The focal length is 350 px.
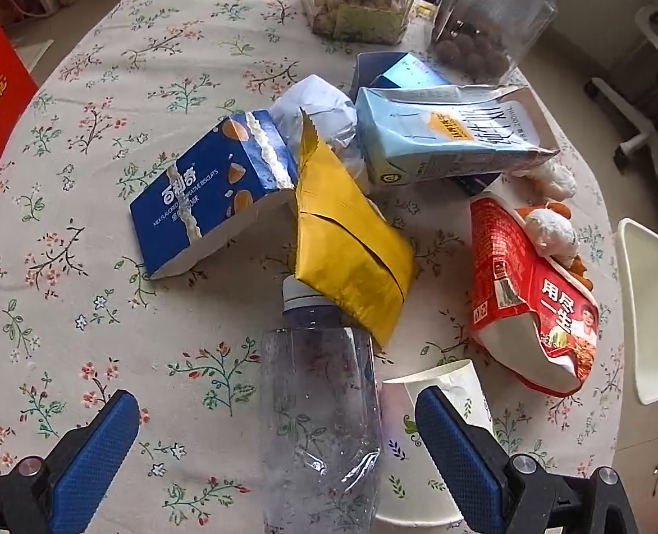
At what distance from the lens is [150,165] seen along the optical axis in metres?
0.208

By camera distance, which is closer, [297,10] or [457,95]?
[457,95]

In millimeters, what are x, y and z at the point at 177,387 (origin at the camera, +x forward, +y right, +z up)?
(172, -84, -67)

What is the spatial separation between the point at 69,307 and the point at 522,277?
278mm

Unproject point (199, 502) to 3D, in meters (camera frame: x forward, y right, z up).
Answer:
(0.154, -0.070, -0.134)

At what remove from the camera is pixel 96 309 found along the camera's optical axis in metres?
0.176

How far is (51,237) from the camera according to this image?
0.597 feet

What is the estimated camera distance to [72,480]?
0.053 meters

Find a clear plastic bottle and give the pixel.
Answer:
[317,448]

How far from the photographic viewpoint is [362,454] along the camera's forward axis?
0.470ft

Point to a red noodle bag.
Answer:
(531, 296)

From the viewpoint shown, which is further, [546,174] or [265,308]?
[546,174]

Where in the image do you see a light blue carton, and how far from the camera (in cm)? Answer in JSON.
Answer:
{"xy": [446, 137], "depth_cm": 16.3}

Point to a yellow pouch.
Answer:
[349,246]

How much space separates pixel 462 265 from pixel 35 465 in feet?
0.797

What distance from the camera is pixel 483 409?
0.500 ft

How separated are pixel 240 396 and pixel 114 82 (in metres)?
0.276

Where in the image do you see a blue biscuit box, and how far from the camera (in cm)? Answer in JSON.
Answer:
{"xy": [208, 189], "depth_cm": 16.8}

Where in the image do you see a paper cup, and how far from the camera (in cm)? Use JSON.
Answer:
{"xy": [412, 473], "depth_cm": 14.6}

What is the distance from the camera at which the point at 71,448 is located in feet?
0.202

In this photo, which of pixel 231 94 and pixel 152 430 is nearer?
pixel 152 430

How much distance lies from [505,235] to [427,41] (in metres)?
0.239

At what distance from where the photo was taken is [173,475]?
15.6 centimetres
